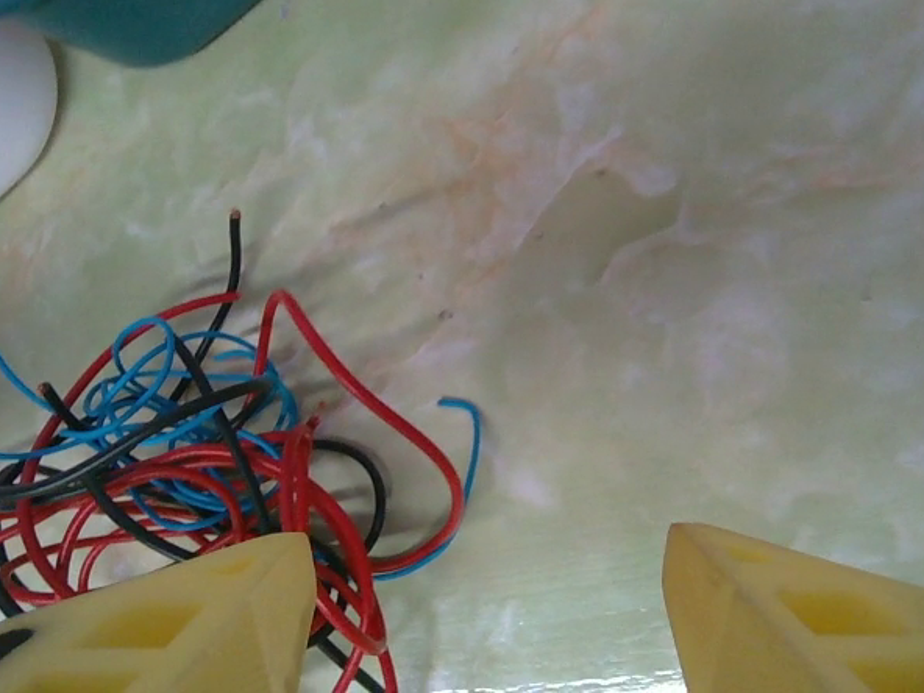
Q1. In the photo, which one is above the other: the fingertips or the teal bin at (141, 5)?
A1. the teal bin at (141, 5)

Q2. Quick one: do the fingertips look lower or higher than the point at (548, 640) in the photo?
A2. higher

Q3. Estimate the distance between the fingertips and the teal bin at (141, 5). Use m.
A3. about 0.195 m

